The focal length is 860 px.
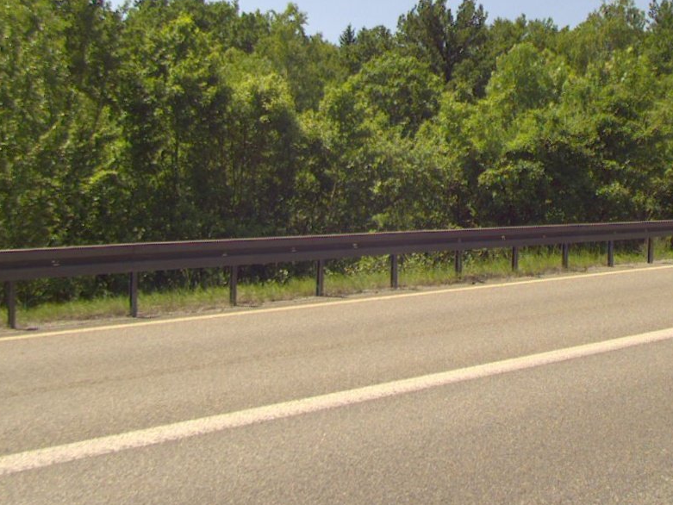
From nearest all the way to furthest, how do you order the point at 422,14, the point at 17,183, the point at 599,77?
the point at 17,183
the point at 599,77
the point at 422,14

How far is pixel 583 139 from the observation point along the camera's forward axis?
75.5 feet

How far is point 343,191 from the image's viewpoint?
72.1ft

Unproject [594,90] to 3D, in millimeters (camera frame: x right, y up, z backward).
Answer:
(7737, 4654, -25029)

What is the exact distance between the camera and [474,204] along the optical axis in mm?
23029

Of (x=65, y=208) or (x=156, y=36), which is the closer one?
(x=65, y=208)

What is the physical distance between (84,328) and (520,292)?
18.5 feet

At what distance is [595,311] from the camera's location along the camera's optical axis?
977 centimetres

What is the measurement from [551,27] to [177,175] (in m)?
50.5

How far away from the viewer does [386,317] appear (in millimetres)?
9379

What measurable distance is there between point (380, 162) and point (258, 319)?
12579 millimetres

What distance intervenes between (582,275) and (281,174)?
1061 centimetres

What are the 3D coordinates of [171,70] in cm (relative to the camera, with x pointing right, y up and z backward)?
(-372, 396, -1927)

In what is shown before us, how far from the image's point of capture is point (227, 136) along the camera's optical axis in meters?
22.7

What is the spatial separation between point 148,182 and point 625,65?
15.7 metres

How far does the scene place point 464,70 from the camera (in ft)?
173

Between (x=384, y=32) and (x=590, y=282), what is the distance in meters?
48.7

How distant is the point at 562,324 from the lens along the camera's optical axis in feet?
29.2

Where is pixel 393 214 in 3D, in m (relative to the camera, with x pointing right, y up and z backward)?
(1.53, 0.99, -22.73)

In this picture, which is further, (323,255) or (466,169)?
(466,169)

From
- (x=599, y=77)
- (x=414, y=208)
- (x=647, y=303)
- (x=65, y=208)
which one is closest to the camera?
(x=647, y=303)

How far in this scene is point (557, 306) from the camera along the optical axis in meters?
10.2

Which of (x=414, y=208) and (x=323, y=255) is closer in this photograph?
(x=323, y=255)
